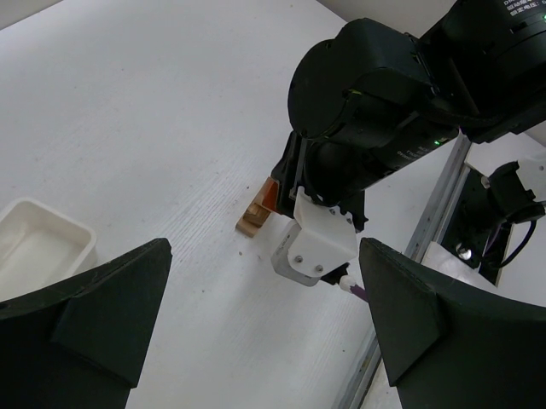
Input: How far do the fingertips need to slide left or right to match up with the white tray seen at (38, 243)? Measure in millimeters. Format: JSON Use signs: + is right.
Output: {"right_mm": -278}
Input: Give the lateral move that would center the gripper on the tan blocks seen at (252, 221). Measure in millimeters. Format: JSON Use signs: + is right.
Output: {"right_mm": -25}
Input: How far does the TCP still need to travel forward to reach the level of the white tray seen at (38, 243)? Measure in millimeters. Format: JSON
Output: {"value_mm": 137}
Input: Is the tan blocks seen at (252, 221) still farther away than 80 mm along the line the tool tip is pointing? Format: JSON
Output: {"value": true}
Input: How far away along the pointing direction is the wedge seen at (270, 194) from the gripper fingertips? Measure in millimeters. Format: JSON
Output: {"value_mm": 181}
